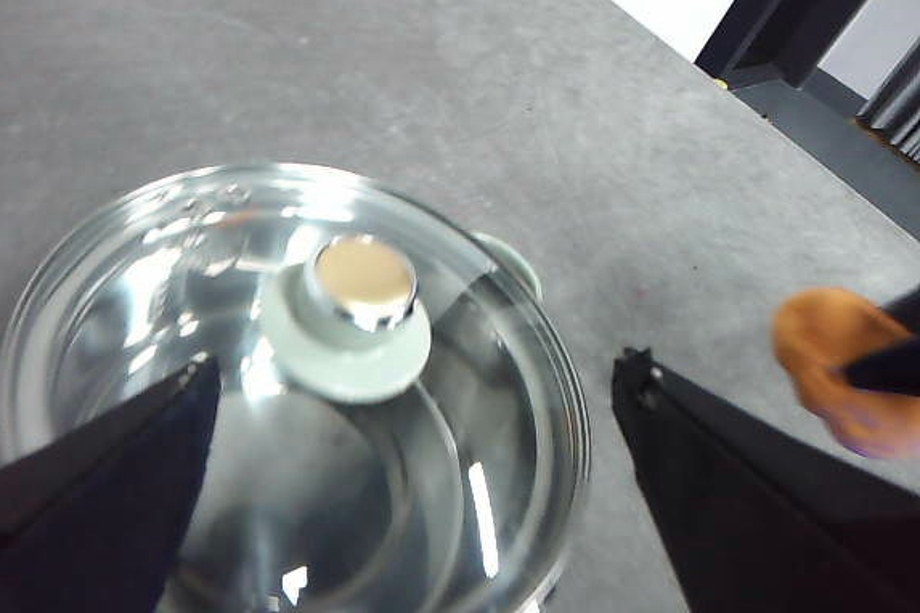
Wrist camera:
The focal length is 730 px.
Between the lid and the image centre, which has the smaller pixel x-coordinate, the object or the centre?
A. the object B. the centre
A. the object
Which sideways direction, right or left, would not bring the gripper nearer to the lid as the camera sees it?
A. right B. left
A. right
